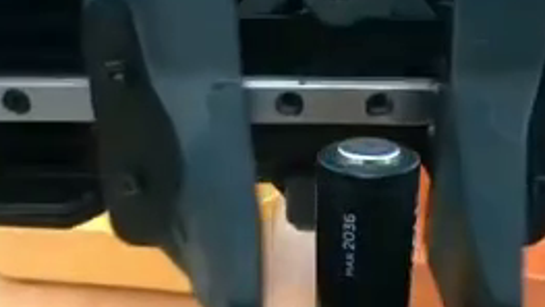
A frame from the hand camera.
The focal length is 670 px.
From the camera's point of view, which is nearer: the dark AA battery at 365,247 or the point at 96,48? Reply in plain English.
Answer:
The dark AA battery at 365,247 is nearer.
whats closer to the camera the point at 496,152 or the point at 166,266
Reply in plain English.
Answer:
The nearer one is the point at 496,152.
Distance from camera to the point at 115,181: does it exceed 20 centimetres? Write 1 for yes and 0 for no.
Answer:
0
From where the camera is, is the point at 448,156 the more distant one compared to the point at 98,276? Write 1 for yes and 0 for no.
Answer:
0
Find the distance between the point at 251,44 and the camera. Reply in plain English.
Answer:
The camera is 16 centimetres from the point at 251,44.
Please give distance of the point at 98,276 from the dark AA battery at 365,247. Reply in plain English.
Answer:
Close to 35 centimetres.
